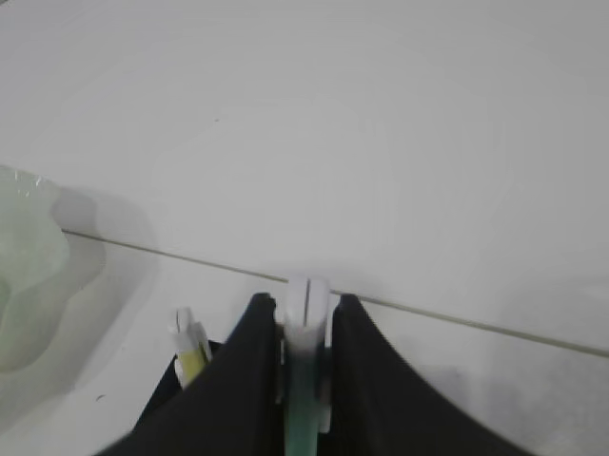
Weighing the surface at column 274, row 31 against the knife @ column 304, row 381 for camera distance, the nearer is the knife @ column 304, row 381.
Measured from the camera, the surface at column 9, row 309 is 33.2 cm away.
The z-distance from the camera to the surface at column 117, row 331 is 31.3 cm.
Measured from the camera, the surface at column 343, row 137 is 43.4 cm away.
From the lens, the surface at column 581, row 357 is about 26.6 cm away.
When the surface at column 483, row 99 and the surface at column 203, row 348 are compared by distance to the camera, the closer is the surface at column 203, row 348.
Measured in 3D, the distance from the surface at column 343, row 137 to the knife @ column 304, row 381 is 34.6 cm.
